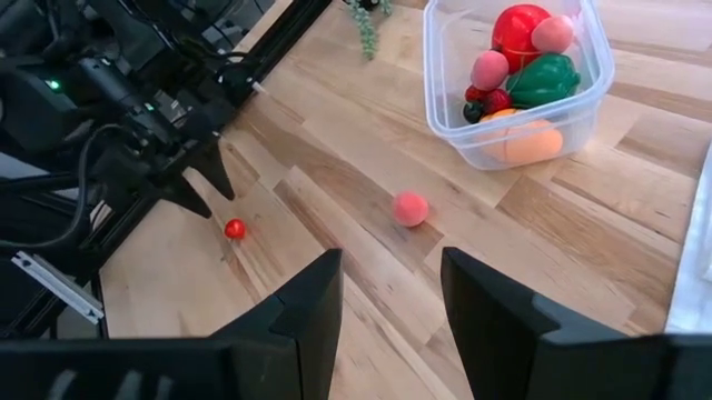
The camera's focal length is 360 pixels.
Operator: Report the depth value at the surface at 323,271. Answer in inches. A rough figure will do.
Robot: Its depth is about 3 in.
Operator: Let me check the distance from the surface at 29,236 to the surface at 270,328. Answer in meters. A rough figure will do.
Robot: I get 0.69 m.
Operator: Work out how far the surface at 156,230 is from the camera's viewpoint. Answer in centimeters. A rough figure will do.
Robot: Roughly 58 cm from the viewpoint.
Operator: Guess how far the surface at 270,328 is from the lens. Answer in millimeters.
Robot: Approximately 61 mm.
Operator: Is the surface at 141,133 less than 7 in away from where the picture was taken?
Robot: no
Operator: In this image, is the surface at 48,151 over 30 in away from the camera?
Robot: no
